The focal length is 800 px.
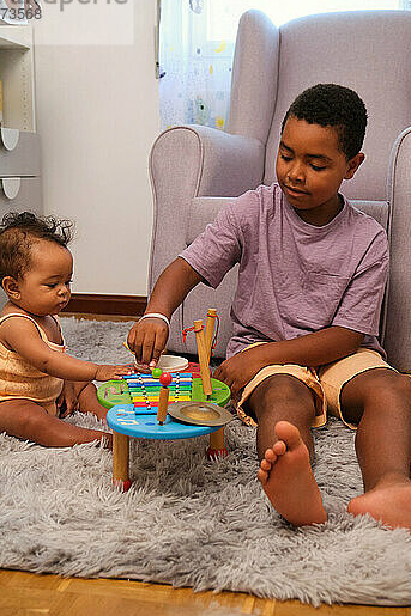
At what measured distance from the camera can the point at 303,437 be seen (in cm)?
110

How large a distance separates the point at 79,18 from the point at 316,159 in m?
1.59

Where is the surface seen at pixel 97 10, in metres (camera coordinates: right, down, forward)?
(-0.35, -0.96, 2.56)

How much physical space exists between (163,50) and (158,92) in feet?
0.46

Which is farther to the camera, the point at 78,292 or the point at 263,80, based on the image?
the point at 78,292

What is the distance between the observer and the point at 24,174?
2.51 metres

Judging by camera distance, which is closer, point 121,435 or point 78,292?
point 121,435

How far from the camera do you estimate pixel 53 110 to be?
2647mm

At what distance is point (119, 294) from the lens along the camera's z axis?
2.70m

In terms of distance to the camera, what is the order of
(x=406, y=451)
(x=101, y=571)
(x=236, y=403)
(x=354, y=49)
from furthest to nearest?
(x=354, y=49), (x=236, y=403), (x=406, y=451), (x=101, y=571)

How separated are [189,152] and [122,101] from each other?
95 centimetres

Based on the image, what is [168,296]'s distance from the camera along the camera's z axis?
1.30 metres

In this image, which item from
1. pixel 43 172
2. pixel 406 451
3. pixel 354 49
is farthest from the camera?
pixel 43 172

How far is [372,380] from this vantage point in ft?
3.91

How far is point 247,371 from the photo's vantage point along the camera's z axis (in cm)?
127

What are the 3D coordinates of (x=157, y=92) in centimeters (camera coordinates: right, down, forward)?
(-15, -69, 256)

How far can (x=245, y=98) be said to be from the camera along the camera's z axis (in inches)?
84.8

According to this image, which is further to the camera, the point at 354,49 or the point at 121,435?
the point at 354,49

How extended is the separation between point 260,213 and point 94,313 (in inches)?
55.7

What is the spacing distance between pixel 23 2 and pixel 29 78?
0.80ft

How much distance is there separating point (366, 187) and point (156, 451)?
1.15m

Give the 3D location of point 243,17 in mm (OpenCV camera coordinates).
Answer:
(105, -796, 2184)

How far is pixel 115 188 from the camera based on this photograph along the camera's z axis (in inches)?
104
